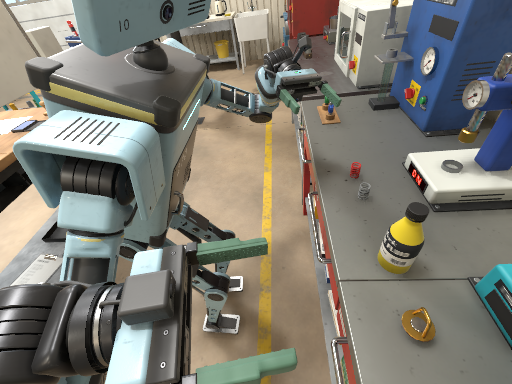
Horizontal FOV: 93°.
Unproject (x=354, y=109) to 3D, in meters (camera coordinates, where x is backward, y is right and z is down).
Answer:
(-1.136, 0.462, -0.387)

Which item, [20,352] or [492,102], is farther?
[492,102]

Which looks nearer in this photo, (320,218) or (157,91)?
(157,91)

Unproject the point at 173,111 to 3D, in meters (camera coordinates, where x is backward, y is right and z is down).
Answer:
(-0.430, -0.147, -0.143)

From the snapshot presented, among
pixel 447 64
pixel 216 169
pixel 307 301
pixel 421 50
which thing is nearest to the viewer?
pixel 447 64

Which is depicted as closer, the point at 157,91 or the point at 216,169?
the point at 157,91

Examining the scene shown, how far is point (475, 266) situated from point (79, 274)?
2.596 feet

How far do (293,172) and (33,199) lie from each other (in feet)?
8.39

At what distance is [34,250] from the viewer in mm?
1626

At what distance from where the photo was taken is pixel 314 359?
1158 mm

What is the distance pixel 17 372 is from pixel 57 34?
6915 millimetres

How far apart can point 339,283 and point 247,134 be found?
245.5 centimetres

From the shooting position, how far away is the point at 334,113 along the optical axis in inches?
42.03

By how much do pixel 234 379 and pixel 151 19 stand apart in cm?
52.7

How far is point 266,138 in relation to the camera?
8.862ft

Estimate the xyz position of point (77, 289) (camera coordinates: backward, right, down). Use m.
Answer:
(-0.203, -0.149, 0.082)

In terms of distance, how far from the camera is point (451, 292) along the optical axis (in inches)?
19.72

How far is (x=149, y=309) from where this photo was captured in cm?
17.5

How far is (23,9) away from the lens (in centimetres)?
462.0

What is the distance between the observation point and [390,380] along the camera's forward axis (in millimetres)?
411

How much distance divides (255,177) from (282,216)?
53.9 centimetres

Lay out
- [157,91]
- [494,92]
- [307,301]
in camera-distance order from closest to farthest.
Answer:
[157,91] → [494,92] → [307,301]

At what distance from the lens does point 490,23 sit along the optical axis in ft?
2.23
